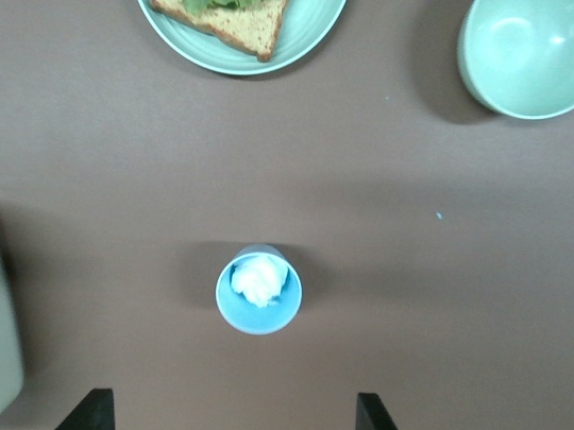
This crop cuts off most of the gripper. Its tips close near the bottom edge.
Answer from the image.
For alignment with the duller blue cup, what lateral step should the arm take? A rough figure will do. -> Right: 1 millimeter.
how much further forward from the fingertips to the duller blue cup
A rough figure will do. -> 230 millimeters.
